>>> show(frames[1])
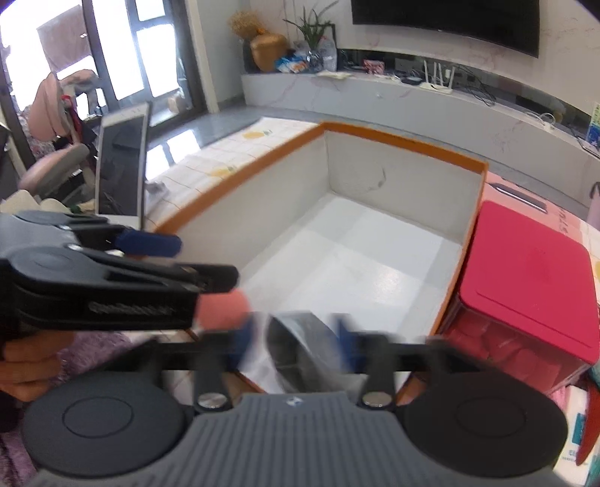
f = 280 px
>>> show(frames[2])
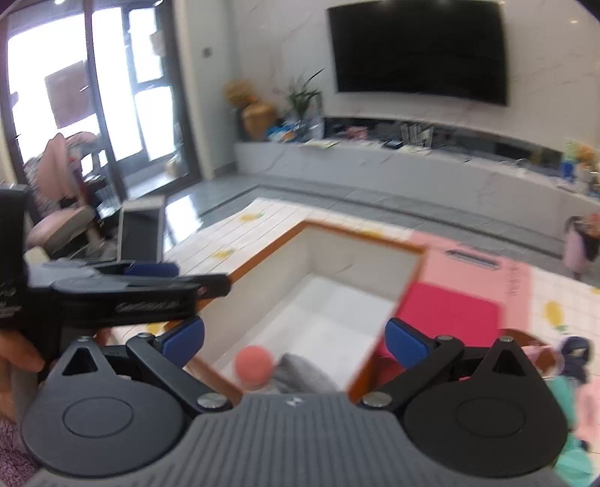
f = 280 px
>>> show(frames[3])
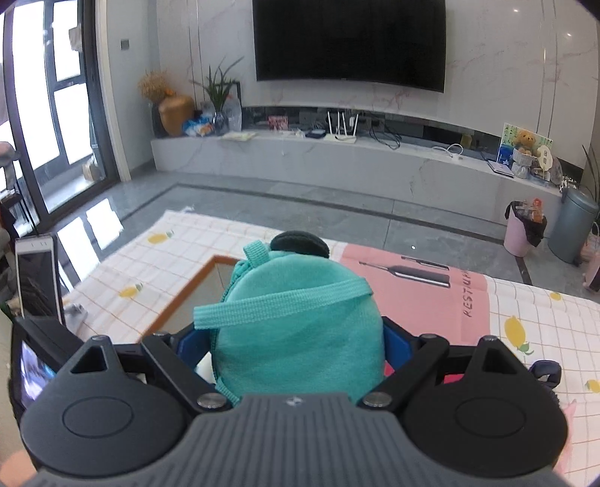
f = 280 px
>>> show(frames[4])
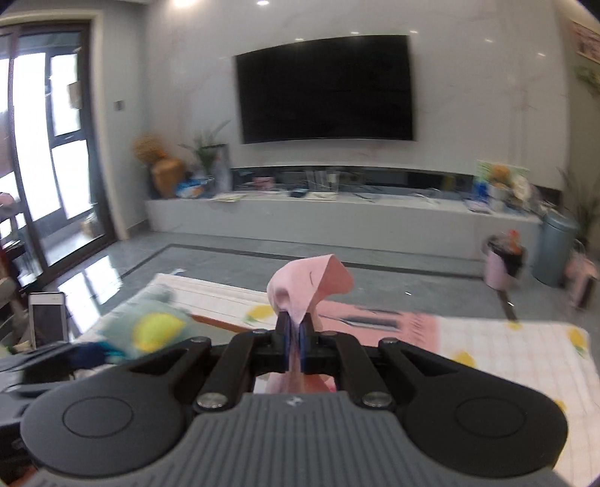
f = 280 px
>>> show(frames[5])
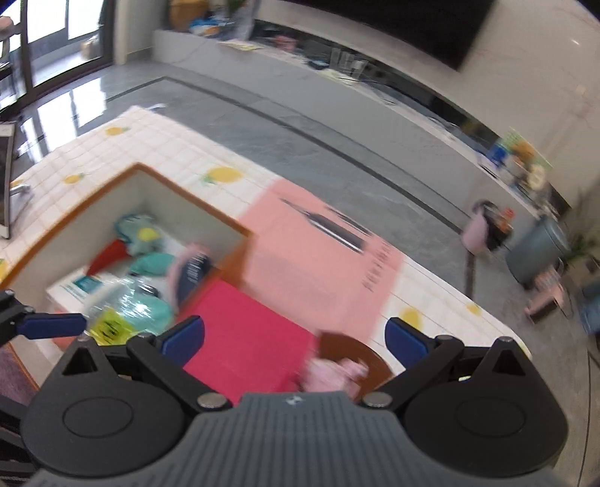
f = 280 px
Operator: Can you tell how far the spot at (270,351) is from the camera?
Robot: roughly 9.5 in
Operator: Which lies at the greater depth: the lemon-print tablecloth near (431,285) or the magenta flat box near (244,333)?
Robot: the lemon-print tablecloth
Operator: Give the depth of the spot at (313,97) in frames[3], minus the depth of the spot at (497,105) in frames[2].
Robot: 19.2 in
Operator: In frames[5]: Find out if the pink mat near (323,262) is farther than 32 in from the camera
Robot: no
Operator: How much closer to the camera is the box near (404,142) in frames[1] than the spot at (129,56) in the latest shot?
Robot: 53.7 in
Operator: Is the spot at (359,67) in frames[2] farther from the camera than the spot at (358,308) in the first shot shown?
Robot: yes
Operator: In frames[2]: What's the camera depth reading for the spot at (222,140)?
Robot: roughly 97.2 in
